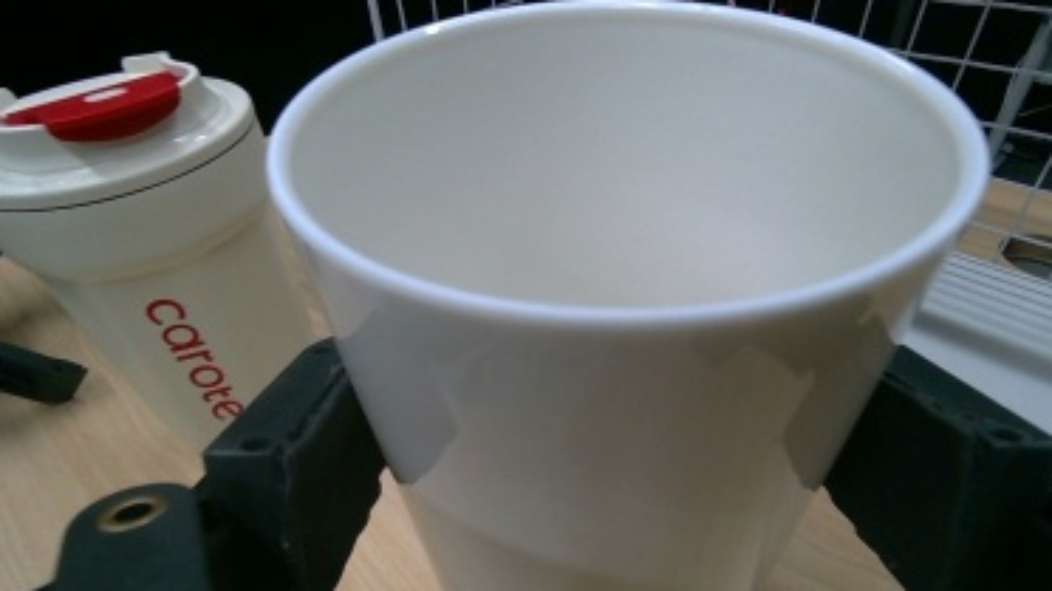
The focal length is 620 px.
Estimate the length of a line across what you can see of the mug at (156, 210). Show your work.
Actual span ~ 9.2 cm
Edges: (60, 301), (256, 117)
Span in pixels = sqrt((256 - 60)**2 + (301 - 117)**2) = 269 px
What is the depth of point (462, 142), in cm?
9.4
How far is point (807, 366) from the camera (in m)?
0.051
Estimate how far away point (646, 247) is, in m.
0.113
